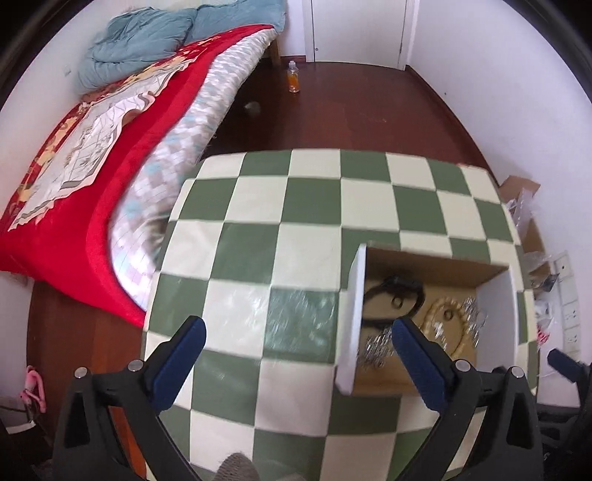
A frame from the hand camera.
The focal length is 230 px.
**Which sits closer to the camera, pixel (391, 242) or pixel (200, 182), in this frame?**
pixel (391, 242)

**Could you tell me how far apart pixel (321, 376) and pixel (436, 311) really are (cm)? Digits only.**
15.0

**Please verify whether the lens is less than 60 cm from pixel (158, 185).**
yes

**If I'm looking through this camera, how far away is pixel (321, 376) (cm)? Digits only.**
20.5

**How far from the camera would you say pixel (408, 261) is (cm)? Digits only.**
19.5

**How far away does pixel (281, 121) sit from the point where this was shot (cm)? Digits only.**
109.7

